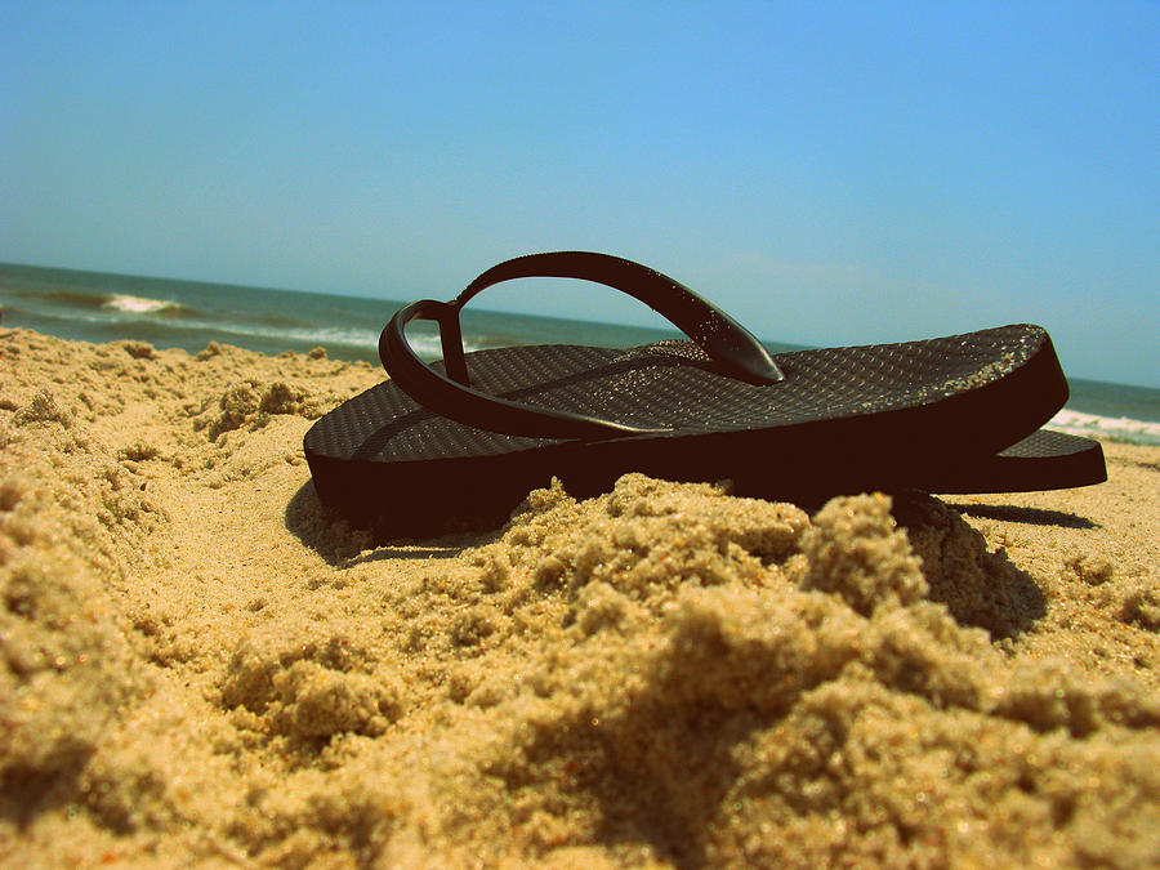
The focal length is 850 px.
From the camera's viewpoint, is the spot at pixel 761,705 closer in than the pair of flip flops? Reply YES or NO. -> YES
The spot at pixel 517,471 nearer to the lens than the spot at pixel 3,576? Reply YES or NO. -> NO
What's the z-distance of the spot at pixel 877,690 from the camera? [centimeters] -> about 13.7 cm
